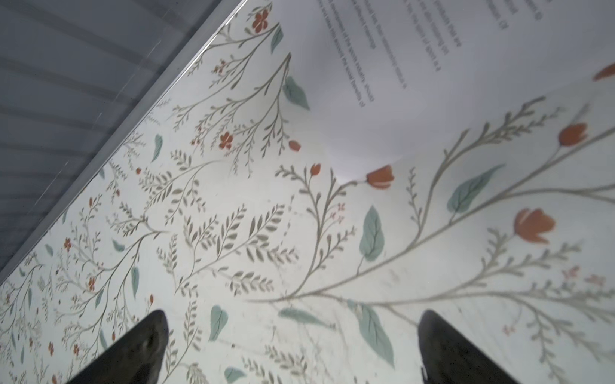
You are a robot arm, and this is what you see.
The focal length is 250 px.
Ranking the surface at (380, 233) and the surface at (284, 259) by depth, the farther comes out as the surface at (284, 259).
Ranking the surface at (85, 2) and the surface at (404, 306) by depth, the farther comes out as the surface at (85, 2).
Ranking the surface at (574, 245) and the surface at (207, 142) by depth, the farther comes out as the surface at (207, 142).
